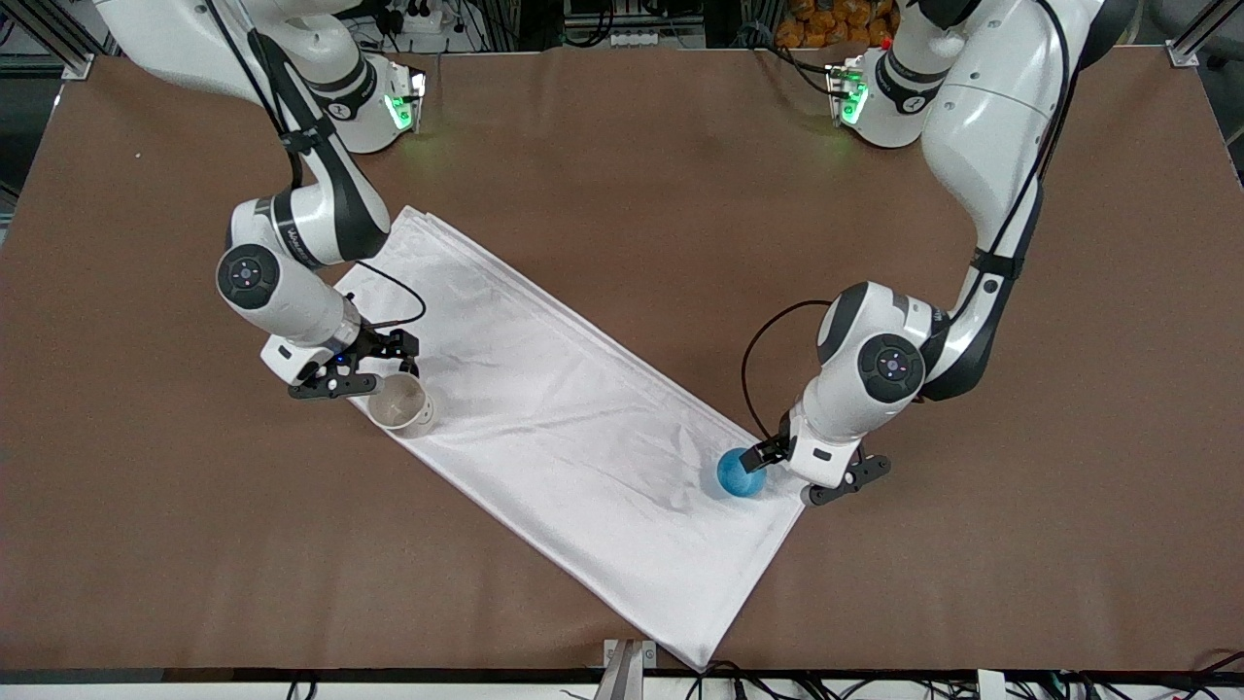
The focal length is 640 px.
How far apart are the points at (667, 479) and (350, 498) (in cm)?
51.7
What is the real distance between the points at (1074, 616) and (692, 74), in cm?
115.5
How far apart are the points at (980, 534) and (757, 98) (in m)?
0.90
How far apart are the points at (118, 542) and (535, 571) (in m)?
0.68
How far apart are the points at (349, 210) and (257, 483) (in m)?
0.58
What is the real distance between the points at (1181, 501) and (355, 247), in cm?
127.8
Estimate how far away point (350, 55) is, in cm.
111.1
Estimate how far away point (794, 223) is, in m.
1.20
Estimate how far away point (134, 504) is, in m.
1.05
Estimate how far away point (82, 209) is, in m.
1.25
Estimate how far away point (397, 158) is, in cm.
126.5
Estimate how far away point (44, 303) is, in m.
1.18
